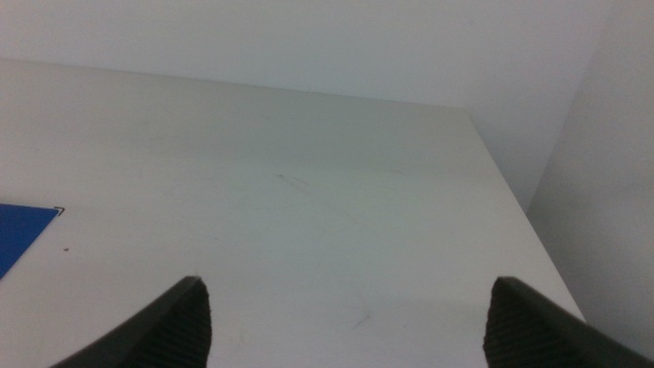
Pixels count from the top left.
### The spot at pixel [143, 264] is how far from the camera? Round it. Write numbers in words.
Thirty-three centimetres.

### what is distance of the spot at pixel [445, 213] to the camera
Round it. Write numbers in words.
Forty-two centimetres.

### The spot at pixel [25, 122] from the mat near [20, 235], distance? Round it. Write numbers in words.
Twenty centimetres.

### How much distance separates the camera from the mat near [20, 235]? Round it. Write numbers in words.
Thirty-four centimetres.

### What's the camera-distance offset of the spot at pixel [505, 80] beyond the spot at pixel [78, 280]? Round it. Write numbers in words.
Thirty-two centimetres.

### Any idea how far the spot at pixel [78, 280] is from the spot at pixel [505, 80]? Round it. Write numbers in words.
Fifty-six centimetres.

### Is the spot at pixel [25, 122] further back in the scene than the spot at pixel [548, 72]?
No.

